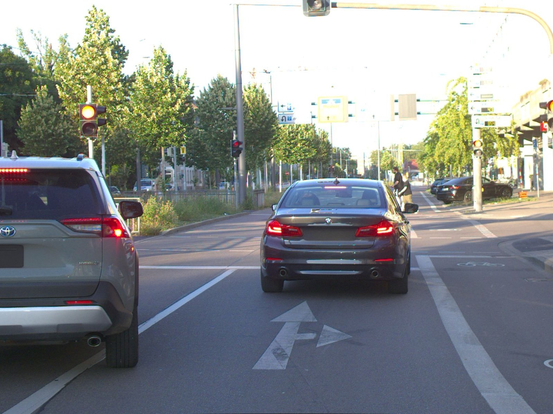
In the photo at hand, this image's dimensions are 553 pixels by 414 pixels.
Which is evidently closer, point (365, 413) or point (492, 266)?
point (365, 413)

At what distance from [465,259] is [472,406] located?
13.3m

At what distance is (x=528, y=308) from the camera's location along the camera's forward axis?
13.3 meters

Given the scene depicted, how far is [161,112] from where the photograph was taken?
4432cm

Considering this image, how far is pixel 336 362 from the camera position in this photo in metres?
9.58

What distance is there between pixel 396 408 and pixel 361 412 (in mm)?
246

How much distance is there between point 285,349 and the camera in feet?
33.3

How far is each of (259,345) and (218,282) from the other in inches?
243

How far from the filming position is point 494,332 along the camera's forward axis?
11.2 meters

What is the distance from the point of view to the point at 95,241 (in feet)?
27.0

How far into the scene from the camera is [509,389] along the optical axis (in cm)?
837

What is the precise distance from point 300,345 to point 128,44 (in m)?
27.2

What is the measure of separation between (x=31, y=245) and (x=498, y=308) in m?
6.72

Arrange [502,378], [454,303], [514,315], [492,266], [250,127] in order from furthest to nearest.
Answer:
[250,127] → [492,266] → [454,303] → [514,315] → [502,378]

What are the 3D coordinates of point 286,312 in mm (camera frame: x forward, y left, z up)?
(12860, -109, -1144)

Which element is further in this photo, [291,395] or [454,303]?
[454,303]

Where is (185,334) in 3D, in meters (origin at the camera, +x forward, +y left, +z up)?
(11.08, 0.85, -1.19)

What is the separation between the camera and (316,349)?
33.7 ft

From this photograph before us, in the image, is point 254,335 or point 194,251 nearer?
point 254,335

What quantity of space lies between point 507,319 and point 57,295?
5.70m

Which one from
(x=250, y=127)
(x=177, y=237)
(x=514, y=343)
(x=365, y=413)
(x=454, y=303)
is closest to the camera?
(x=365, y=413)

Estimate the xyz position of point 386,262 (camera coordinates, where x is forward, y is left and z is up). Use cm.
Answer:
(1405, -130, -66)

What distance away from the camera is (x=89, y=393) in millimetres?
8110
